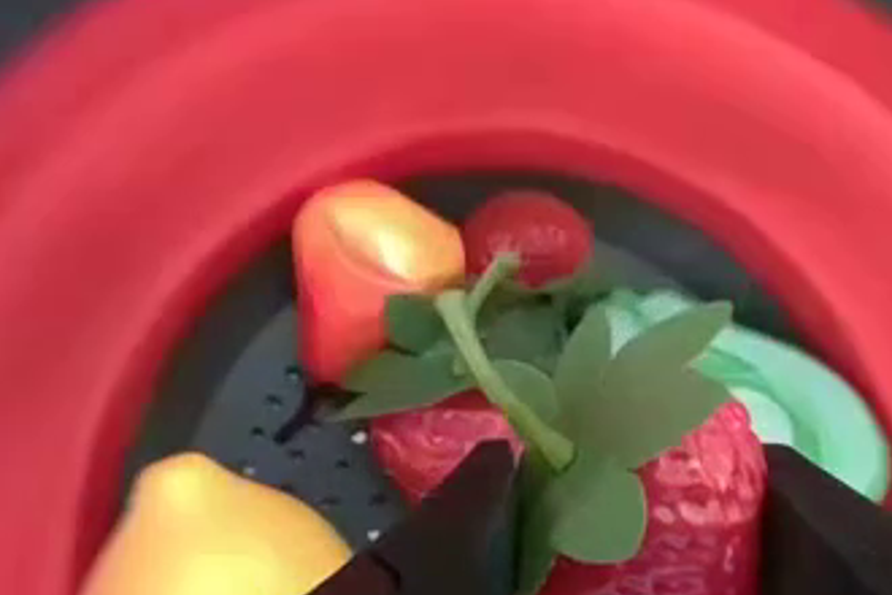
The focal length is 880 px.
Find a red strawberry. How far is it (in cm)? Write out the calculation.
Position in the image: (525, 223)
Edge pixels: (463, 238), (590, 238)
Size in the image = 590 − 463 = 127 px
Actual size ≈ 2.4 cm
Depth = focal length × actual size / size in the image = 880 × 2.4 / 127 = 16.6 cm
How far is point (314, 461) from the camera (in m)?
0.16
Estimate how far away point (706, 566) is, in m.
0.09
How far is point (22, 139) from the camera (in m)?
0.11
